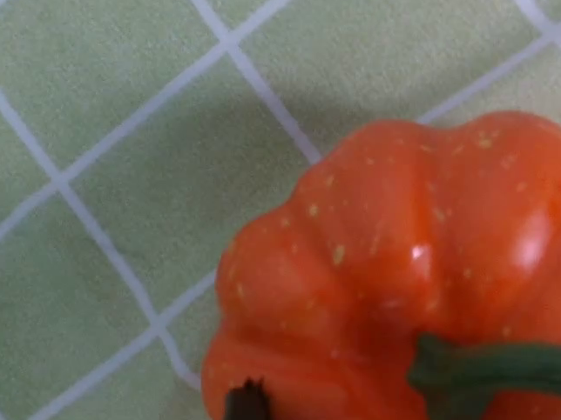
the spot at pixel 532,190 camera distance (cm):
11.2
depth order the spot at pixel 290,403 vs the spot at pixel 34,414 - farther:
spot at pixel 34,414
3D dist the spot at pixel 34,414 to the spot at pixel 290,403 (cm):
8.5
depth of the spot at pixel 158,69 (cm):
16.3
